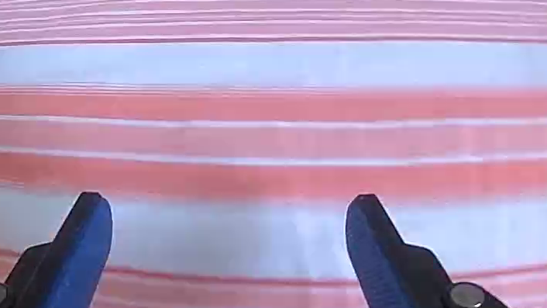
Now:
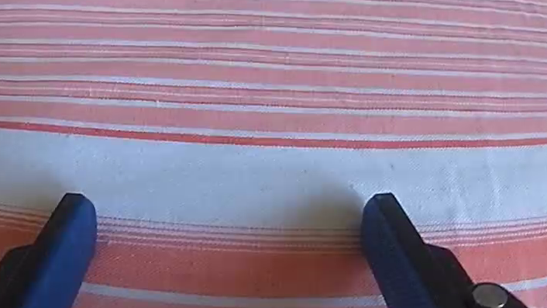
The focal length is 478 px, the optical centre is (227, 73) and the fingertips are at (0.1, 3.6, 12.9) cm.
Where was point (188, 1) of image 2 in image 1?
out of view
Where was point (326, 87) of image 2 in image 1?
[230, 11]
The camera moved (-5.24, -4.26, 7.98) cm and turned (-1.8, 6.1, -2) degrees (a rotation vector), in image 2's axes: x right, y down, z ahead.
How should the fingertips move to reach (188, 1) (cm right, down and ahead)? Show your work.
In image 1: out of view, so can't triangulate
Estimated depth ≈ 17.2 cm
Right of the camera = (x - centre x) × depth / focal length = (188 - 227) × 17.2 / 478 = -1.4 cm
Down from the camera = (y - centre y) × depth / focal length = (1 - 73) × 17.2 / 478 = -2.6 cm
Offset = (right, down, depth) - fingertips = (-1.4, -2.6, 17.2) - (0.1, 3.6, 12.9) = (-1.5, -6.2, 4.3) cm
Would the fingertips close on that exact spot? no
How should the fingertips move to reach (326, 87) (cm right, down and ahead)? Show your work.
In image 1: (230, 11)
Lens distortion: small
Corrected for the turn = (230, 11) rotated by (1.8, -6.1, 2) degrees = (181, -5)
Shift in x = 181 - 326 = -145 px
Pixels from centre = 181 - 227 = -46 px
Depth = (focal length × move right - pixels from centre × move ahead) / shift = (478 × (-5.24) - (-46) × 7.98) / (-145) = (-2504.72 - (-367.08)) / (-145) = -2137.64 / (-145) = 14.7 cm
Right of the camera = (x - centre x) × depth / focal length = (326 - 227) × 14.7 / 478 = 3.0 cm
Down from the camera = (y - centre y) × depth / focal length = (87 - 73) × 14.7 / 478 = 0.4 cm
Offset = (right, down, depth) - fingertips = (3.0, 0.4, 14.7) - (0.1, 3.6, 12.9) = (2.9, -3.2, 1.8) cm
Would the fingertips close on that exact spot? no
